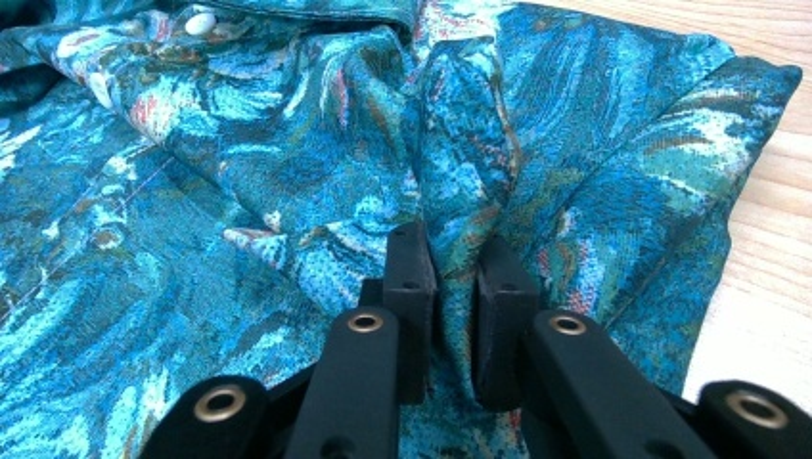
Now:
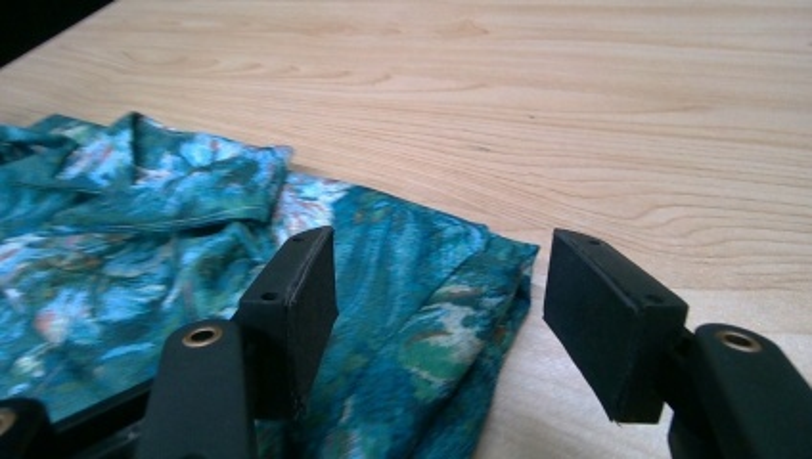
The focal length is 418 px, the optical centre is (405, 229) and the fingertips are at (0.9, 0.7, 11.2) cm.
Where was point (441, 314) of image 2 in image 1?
[695, 121]
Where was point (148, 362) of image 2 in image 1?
[283, 164]
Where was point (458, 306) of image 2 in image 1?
[720, 112]
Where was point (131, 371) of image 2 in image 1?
[264, 171]
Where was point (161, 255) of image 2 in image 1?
[275, 61]
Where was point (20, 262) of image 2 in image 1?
[104, 46]
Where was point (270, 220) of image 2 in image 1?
[412, 39]
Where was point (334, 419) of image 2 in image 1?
[545, 236]
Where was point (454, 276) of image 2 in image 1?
[708, 80]
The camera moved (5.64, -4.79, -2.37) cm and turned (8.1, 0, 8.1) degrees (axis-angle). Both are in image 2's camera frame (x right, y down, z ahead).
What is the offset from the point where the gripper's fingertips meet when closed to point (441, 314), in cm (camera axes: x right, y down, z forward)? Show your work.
Same point in image 1: (695, 121)
Lens distortion: small
With the camera's turn undone = (695, 121) rotated by (-8.1, 0, -8.1) degrees = (672, 144)
Shift in x = 672 - 441 = 231 px
Pixels from centre = 672 - 405 = 267 px
Depth = (focal length * move right - pixels from centre * move ahead) / shift = (418 * 5.64 - 267 * (-2.37)) / 231 = (2357.52 - (-632.79)) / 231 = 2990.31 / 231 = 12.9 cm
Right of the camera = (x - centre x) * depth / focal length = (441 - 405) * 12.9 / 418 = 1.1 cm
Down from the camera = (y - centre y) * depth / focal length = (314 - 229) * 12.9 / 418 = 2.6 cm
Offset = (right, down, depth) - fingertips = (1.1, 2.6, 12.9) - (0.9, 0.7, 11.2) = (0.2, 1.9, 1.7) cm
Between the fingers? no
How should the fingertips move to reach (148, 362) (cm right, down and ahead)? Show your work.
Same point in image 1: (283, 164)
Lens distortion: small
With the camera's turn undone = (283, 164) rotated by (-8.1, 0, -8.1) degrees = (280, 241)
Shift in x = 280 - 148 = 132 px
Pixels from centre = 280 - 405 = -125 px
Depth = (focal length * move right - pixels from centre * move ahead) / shift = (418 * 5.64 - (-125) * (-2.37)) / 132 = (2357.52 - 296.25) / 132 = 2061.27 / 132 = 15.6 cm
Right of the camera = (x - centre x) * depth / focal length = (148 - 405) * 15.6 / 418 = -9.6 cm
Down from the camera = (y - centre y) * depth / focal length = (362 - 229) * 15.6 / 418 = 5.0 cm
Offset = (right, down, depth) - fingertips = (-9.6, 5.0, 15.6) - (0.9, 0.7, 11.2) = (-10.5, 4.3, 4.4) cm
Between the fingers? no
